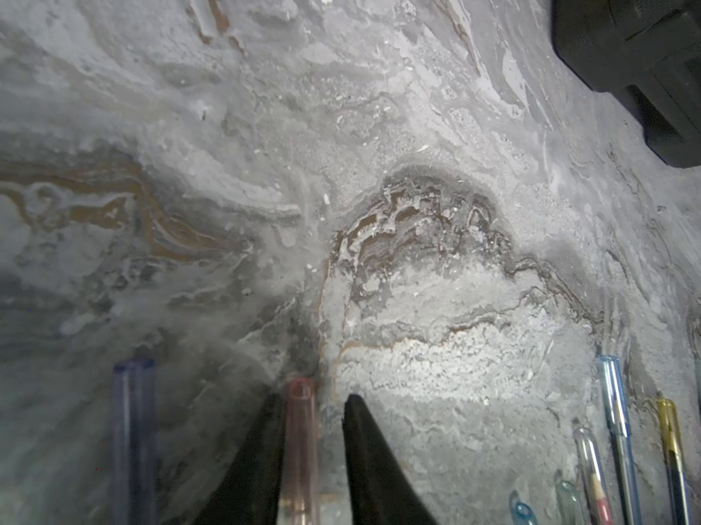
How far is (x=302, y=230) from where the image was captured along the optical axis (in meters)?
0.11

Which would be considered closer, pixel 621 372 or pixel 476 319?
pixel 476 319

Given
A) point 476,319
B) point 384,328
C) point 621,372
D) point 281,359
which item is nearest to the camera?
point 281,359

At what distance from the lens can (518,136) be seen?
190 mm

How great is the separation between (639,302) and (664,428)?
0.09 metres

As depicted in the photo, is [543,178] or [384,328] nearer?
[384,328]

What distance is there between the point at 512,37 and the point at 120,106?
228 mm

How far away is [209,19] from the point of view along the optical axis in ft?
0.30

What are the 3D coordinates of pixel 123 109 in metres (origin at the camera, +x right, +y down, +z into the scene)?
(-0.066, -0.042, 0.077)

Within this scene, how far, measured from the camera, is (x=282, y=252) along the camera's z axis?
0.332 feet

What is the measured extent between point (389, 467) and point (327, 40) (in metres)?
0.14

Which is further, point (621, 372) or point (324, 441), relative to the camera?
point (621, 372)

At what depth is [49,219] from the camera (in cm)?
6.7

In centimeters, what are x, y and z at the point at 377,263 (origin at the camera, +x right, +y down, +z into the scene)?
(1.0, 0.0, 12.4)

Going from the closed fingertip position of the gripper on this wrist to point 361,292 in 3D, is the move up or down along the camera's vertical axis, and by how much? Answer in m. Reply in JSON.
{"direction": "up", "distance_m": 0.035}

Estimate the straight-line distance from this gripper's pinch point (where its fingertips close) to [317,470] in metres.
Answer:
0.02

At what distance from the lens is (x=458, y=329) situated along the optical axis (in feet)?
0.49

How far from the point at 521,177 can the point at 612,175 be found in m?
0.13

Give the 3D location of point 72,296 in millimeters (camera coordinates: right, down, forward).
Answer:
(-73, 9, 69)

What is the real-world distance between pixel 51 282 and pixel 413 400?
0.426 feet

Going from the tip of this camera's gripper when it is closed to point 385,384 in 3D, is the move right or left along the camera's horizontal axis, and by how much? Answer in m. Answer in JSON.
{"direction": "right", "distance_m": 0.025}

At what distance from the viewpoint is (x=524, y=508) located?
16.6 cm

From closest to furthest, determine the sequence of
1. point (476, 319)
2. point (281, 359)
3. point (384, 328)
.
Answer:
1. point (281, 359)
2. point (384, 328)
3. point (476, 319)

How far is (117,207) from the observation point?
7.5 cm

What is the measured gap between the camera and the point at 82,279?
0.07 meters

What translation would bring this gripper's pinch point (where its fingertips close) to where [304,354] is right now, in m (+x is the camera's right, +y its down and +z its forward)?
(-0.005, -0.016, 0.007)

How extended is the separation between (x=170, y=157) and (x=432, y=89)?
128 millimetres
